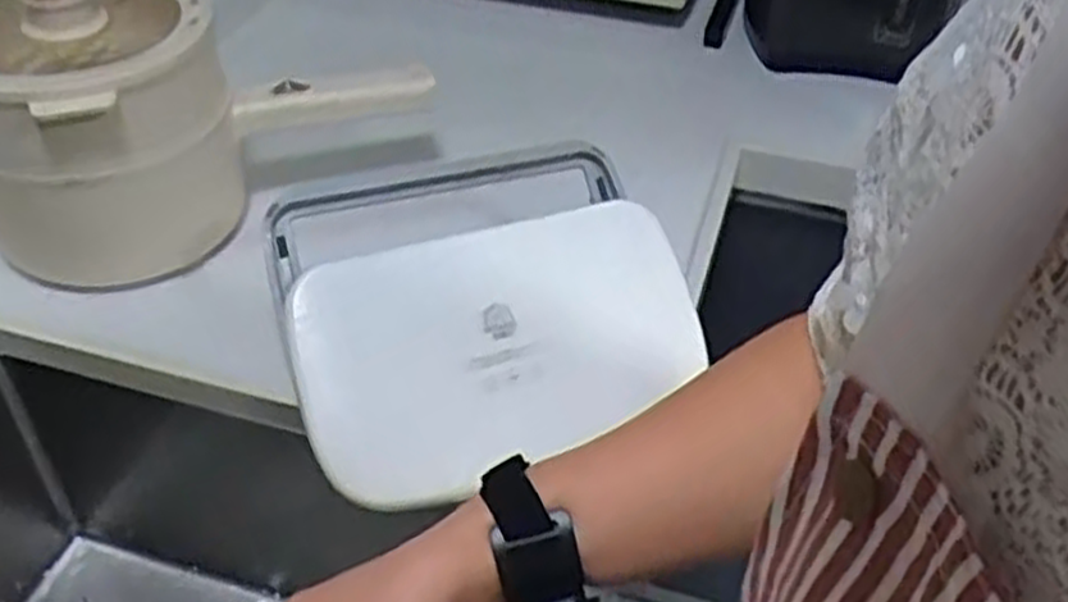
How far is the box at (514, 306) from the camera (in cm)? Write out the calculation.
Opposite edges: (290, 371), (683, 272)
Actual span: about 27.0 cm
Apparent span = sqrt((683 - 290)^2 + (371 - 272)^2) = 405 px
Focal length: about 990 px
Depth = focal length * actual span / apparent span = 990 * 27.0 / 405 = 66.0 cm
